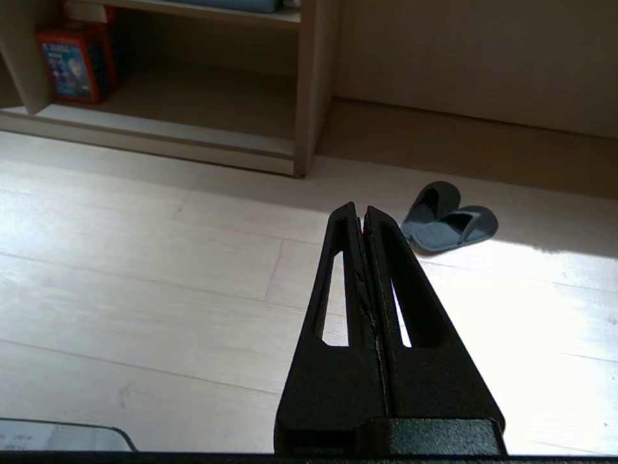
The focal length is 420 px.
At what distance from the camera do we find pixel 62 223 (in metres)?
1.033

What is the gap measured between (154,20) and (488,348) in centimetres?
147.2

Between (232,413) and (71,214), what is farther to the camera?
(71,214)

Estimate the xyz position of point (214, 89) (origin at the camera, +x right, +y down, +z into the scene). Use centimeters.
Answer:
(-31.2, -47.5, 140.4)

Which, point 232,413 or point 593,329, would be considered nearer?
point 232,413

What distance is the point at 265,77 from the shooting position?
148.4cm

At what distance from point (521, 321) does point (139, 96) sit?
4.151 feet

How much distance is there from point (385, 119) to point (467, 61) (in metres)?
0.332

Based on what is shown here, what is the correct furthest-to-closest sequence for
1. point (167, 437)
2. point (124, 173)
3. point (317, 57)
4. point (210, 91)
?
point (210, 91) → point (124, 173) → point (317, 57) → point (167, 437)

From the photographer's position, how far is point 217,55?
4.958 ft

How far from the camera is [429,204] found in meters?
1.124

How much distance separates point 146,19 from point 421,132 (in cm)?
103.3

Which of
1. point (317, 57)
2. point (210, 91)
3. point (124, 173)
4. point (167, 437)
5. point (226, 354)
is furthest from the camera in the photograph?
point (210, 91)

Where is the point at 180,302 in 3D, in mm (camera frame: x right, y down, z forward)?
(-267, 147, 884)

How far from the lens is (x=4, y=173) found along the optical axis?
3.790 feet

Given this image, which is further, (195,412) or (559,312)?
(559,312)

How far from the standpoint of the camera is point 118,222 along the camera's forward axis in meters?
1.043

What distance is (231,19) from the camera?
3.091ft

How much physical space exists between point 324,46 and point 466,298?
74.0 cm

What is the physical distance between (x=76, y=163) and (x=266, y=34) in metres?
0.734

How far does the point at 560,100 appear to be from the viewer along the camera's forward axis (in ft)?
4.638

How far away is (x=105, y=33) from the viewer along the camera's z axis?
1276 mm

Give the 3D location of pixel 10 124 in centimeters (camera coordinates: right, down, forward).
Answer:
(-88.2, -32.0, 127.2)
